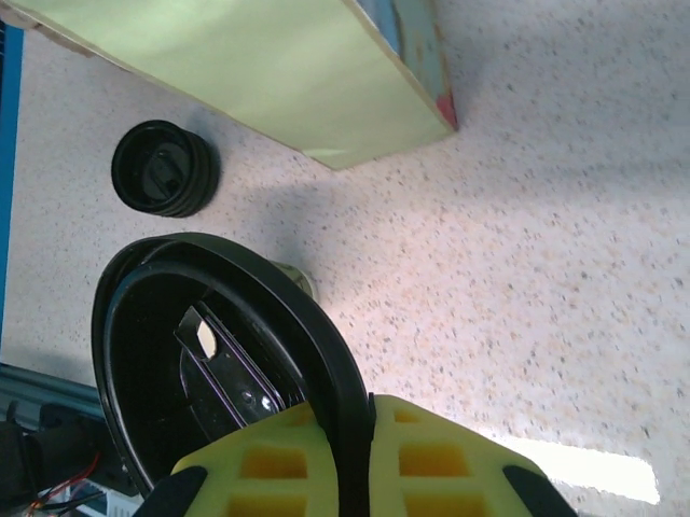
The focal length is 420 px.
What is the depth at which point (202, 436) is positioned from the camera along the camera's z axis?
0.127m

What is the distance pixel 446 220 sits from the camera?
32.1 centimetres

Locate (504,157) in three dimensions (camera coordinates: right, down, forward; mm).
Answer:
(114, -76, 304)

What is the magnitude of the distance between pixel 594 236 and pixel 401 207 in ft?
0.452

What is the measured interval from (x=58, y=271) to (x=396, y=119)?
1.714ft

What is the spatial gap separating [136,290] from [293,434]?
0.190ft

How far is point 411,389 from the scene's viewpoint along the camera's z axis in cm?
32.6

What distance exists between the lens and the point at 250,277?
82mm

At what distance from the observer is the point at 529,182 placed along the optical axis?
0.295m

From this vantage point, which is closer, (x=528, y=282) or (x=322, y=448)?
(x=322, y=448)

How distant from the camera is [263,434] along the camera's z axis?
0.073 m

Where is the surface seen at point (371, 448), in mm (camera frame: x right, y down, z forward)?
(4, 30, 69)

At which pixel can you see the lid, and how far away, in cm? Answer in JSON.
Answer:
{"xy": [205, 355], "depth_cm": 11.8}

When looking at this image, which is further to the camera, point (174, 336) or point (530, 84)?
point (530, 84)

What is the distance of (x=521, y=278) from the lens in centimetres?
29.4

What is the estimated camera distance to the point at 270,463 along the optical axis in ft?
0.236

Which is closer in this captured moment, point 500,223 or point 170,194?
point 500,223
